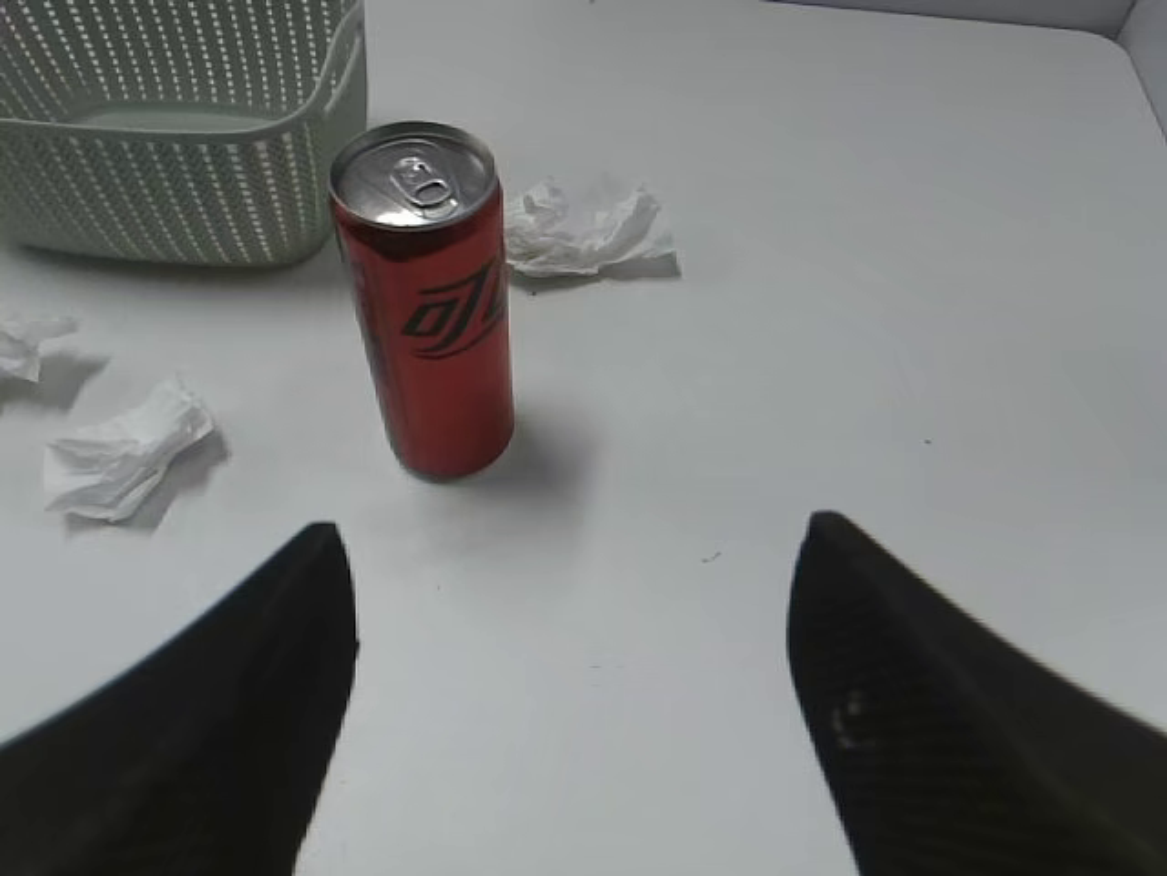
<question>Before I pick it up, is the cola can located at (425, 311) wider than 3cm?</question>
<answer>Yes</answer>
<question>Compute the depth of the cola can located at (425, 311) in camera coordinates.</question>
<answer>Relative to the camera, the cola can located at (425, 311) sits at a depth of 0.300m.</answer>
